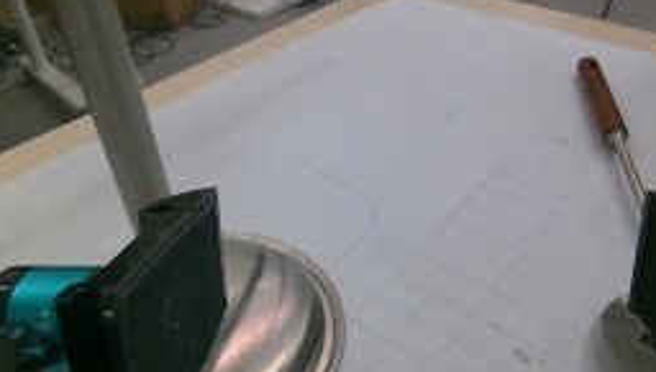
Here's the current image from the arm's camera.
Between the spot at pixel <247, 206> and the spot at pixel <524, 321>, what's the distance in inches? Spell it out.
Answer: seven inches
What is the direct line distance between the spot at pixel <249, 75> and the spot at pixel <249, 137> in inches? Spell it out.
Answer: four inches
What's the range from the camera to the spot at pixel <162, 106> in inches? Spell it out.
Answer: eighteen inches
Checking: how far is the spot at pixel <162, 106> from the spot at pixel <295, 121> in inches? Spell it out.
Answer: five inches
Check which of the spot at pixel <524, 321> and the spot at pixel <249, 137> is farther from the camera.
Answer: the spot at pixel <249, 137>
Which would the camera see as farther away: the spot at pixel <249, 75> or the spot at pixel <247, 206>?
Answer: the spot at pixel <249, 75>
